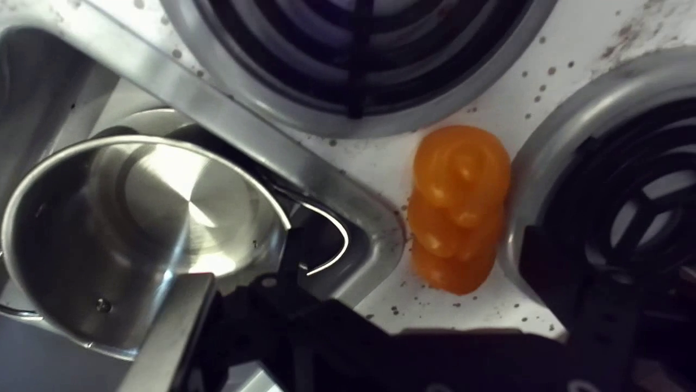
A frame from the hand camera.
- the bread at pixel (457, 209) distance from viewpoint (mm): 147
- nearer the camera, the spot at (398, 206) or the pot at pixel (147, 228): spot at (398, 206)
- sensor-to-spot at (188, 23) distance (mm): 123
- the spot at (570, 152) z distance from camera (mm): 154
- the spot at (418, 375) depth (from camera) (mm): 71
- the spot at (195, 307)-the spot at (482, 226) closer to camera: spot at (195, 307)
